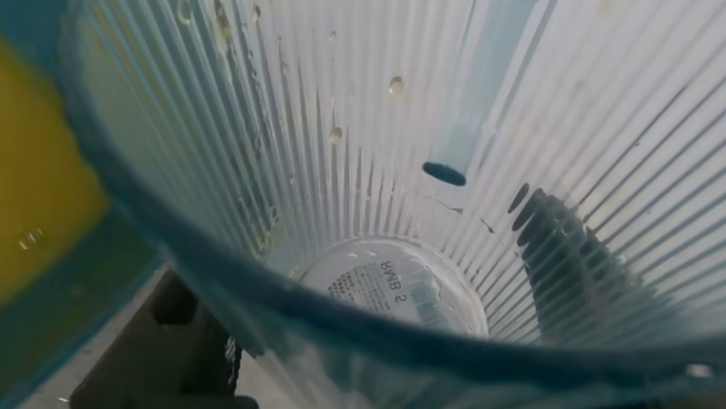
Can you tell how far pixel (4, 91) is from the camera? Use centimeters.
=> 20.0 centimeters.
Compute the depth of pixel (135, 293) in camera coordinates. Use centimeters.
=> Estimated at 15.1 centimeters.
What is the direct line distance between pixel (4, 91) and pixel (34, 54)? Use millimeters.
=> It's about 24 millimeters.
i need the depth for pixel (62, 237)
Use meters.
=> 0.201 meters, roughly.
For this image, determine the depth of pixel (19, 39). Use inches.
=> Around 8.1 inches.
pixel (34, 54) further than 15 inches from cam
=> no
